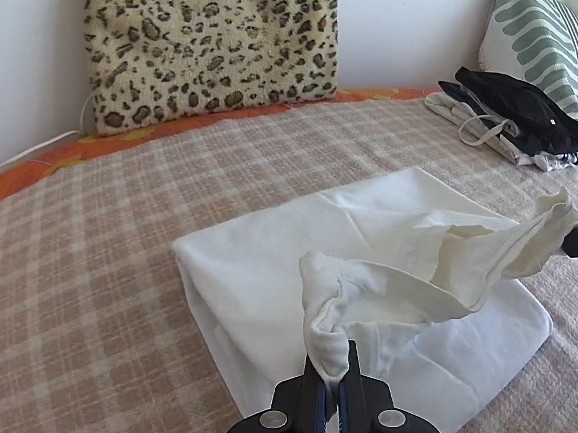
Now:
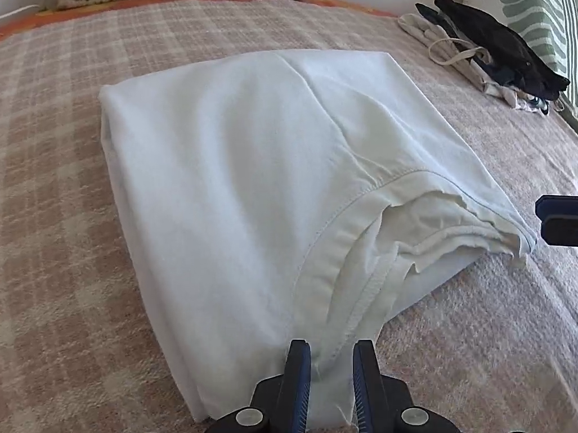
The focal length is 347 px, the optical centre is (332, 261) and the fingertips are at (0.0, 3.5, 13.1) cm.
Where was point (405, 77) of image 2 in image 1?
[439, 184]
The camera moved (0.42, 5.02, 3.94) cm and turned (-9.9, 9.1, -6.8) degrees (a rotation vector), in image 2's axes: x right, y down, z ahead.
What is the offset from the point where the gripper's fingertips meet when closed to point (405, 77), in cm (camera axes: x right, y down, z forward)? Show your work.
Same point in image 1: (439, 184)
Lens distortion: too large to triangulate
Estimated depth ≈ 24.5 cm
Right of the camera ≈ 5.9 cm
Down from the camera ≈ -14.7 cm
Offset = (right, down, depth) − fingertips = (5.9, -14.7, 24.5) − (0.0, 3.5, 13.1) = (5.9, -18.2, 11.4) cm
Between the fingers? no
